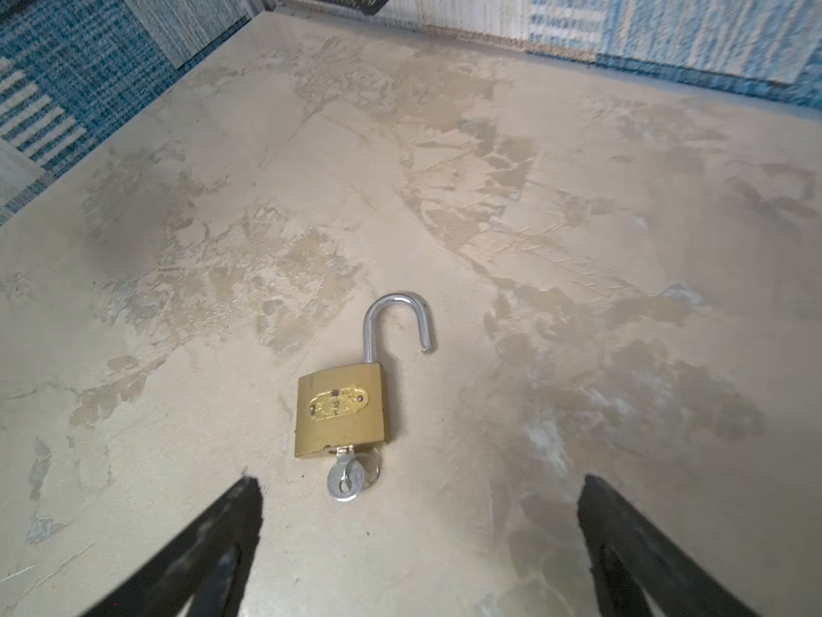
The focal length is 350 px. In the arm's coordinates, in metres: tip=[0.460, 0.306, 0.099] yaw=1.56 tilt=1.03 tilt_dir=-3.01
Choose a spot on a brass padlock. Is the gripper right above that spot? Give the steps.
Brass padlock: pixel (340, 411)
Where the gripper would land: (455, 513)
Offset right in the image ≈ -0.054 m
Offset up in the image ≈ 0.043 m
Image right, in the arm's axes = (cos(yaw), sin(yaw)) = (cos(1.56), sin(1.56)) = (0.011, 1.000)
Image up, in the arm's axes = (-sin(yaw), cos(yaw)) = (-1.000, 0.011)
Move = offset right · image right + offset up · image up = -0.054 · (0.011, 1.000) + 0.043 · (-1.000, 0.011) = (-0.044, -0.054) m
New position = tip + move = (0.460, 0.306) + (-0.044, -0.054) = (0.416, 0.252) m
Length of the move = √((-0.044)² + (-0.054)²) = 0.070 m
Lined up (within 0.02 m)? 0.070 ≥ 0.02, so no
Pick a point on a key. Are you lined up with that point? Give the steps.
Key: pixel (346, 480)
Where the gripper would land: (455, 513)
Offset right in the image ≈ -0.052 m
Offset up in the image ≈ 0.014 m
Image right, in the arm's axes = (cos(yaw), sin(yaw)) = (cos(1.56), sin(1.56)) = (0.011, 1.000)
Image up, in the arm's axes = (-sin(yaw), cos(yaw)) = (-1.000, 0.011)
Move = offset right · image right + offset up · image up = -0.052 · (0.011, 1.000) + 0.014 · (-1.000, 0.011) = (-0.015, -0.052) m
New position = tip + move = (0.460, 0.306) + (-0.015, -0.052) = (0.445, 0.254) m
Length of the move = √((-0.015)² + (-0.052)²) = 0.054 m
Lined up (within 0.02 m)? 0.054 ≥ 0.02, so no
